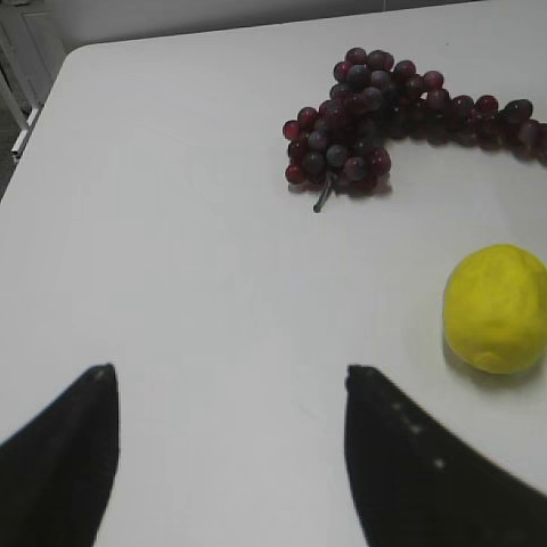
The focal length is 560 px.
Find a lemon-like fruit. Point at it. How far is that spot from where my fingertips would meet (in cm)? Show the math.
Where the fingertips would meet: at (231, 409), depth ≈ 12.0 cm
Lemon-like fruit: at (497, 309), depth ≈ 31.0 cm
Forward = object depth − fingertip depth = 31.0 − 12.0 = 19.0 cm
Right of the fingertips ≈ 15.0 cm
Down from the fingertips ≈ -0.4 cm
Straight-line distance = √(forward² + right² + down²) = √(19.0² + 15.0² + (-0.4)²) = 24.2 cm
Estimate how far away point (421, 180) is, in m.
0.46
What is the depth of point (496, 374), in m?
0.34
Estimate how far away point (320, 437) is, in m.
0.34
